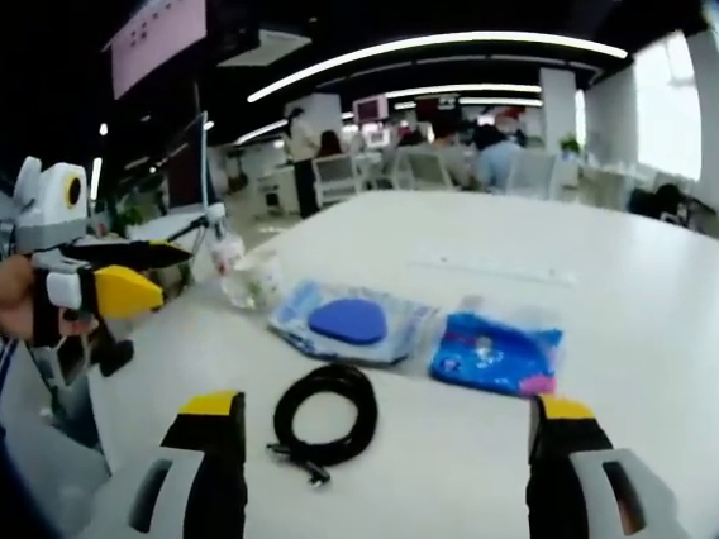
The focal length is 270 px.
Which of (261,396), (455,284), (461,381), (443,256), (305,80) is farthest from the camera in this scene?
(305,80)

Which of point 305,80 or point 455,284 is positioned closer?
point 455,284

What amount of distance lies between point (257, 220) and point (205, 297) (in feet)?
13.810

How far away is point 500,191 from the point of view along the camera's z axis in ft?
5.621

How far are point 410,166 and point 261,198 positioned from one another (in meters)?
3.326

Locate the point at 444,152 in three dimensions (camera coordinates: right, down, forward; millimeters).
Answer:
(639, -910, 1856)

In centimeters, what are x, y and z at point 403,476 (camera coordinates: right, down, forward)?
(3.0, 16.2, 16.3)

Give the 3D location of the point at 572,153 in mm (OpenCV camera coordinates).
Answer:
(2491, -1437, 2228)

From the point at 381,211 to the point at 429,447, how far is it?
0.713 metres

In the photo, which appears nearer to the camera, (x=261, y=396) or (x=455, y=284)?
(x=261, y=396)

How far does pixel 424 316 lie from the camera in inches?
12.05

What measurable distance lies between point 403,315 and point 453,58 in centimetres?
548.8

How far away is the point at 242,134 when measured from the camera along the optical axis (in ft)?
15.998

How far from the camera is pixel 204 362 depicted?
0.320 meters

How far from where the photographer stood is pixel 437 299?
1.211 ft

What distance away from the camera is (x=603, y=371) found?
18.4 centimetres

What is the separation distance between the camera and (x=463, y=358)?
249mm

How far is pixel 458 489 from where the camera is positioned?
141mm

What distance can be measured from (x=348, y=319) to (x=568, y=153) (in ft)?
11.376

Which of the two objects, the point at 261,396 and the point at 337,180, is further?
the point at 337,180

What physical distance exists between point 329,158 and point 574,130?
15.329 ft

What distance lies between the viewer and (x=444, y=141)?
6.315ft

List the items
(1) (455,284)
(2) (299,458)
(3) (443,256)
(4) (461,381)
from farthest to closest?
1. (3) (443,256)
2. (1) (455,284)
3. (4) (461,381)
4. (2) (299,458)
